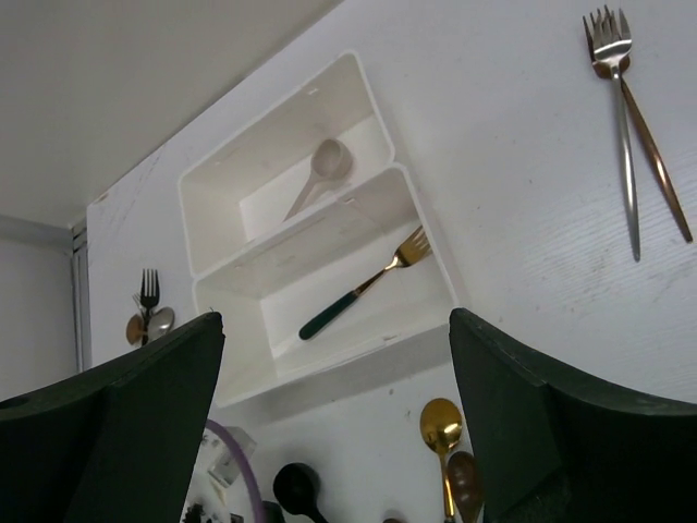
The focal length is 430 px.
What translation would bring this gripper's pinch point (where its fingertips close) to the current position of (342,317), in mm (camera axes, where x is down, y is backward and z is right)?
(38, -317, -3)

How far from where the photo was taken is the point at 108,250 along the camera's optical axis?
29.50 inches

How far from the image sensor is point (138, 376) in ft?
0.297

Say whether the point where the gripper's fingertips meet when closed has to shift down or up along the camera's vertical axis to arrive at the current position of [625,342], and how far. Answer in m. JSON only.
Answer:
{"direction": "down", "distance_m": 0.042}

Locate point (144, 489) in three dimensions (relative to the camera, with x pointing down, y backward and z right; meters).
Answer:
(0.049, -0.092, -0.045)

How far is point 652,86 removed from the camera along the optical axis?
35.5cm

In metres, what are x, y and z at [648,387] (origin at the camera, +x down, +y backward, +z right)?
(0.092, -0.320, 0.225)

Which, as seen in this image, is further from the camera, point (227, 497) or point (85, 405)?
point (227, 497)

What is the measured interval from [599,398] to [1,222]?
0.999 m

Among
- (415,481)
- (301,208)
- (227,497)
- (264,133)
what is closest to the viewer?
(227,497)

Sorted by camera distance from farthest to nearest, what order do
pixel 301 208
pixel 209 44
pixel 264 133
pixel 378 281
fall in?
pixel 209 44 > pixel 301 208 > pixel 264 133 > pixel 378 281

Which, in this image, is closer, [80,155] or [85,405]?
[85,405]

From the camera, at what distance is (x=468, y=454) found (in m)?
0.371

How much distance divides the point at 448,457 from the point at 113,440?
360 millimetres

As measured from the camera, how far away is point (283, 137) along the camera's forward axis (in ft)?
1.635

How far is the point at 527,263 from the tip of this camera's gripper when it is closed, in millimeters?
285

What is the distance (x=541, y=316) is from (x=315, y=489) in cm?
28.2

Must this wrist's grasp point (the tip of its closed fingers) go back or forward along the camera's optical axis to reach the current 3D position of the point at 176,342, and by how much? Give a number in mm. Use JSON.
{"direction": "back", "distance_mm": 37}

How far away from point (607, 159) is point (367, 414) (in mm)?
323

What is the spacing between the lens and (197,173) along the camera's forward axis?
20.28 inches

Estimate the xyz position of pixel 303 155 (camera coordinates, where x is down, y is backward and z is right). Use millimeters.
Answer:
(-136, -534, -58)

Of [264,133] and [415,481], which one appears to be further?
[264,133]

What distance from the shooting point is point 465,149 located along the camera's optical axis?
0.433 metres

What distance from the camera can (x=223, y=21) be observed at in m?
0.550

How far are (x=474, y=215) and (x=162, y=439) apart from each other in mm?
367

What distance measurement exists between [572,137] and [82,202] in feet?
2.696

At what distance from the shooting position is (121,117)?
647 millimetres
